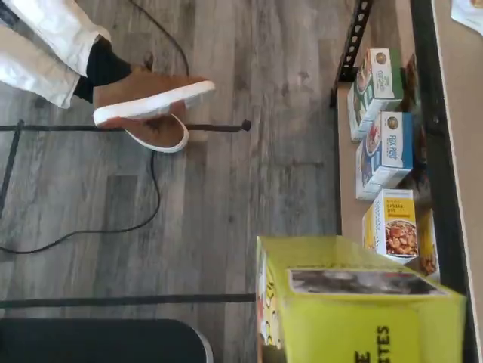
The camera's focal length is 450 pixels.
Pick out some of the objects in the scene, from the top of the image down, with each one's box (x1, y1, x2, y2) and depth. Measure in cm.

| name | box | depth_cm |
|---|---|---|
| green food box | [348, 48, 404, 141] | 96.5 |
| brown shoe | [94, 66, 215, 152] | 111.3 |
| blue food box | [356, 112, 413, 200] | 91.1 |
| yellow food box | [362, 188, 418, 265] | 87.2 |
| yellow food box | [418, 209, 440, 281] | 96.5 |

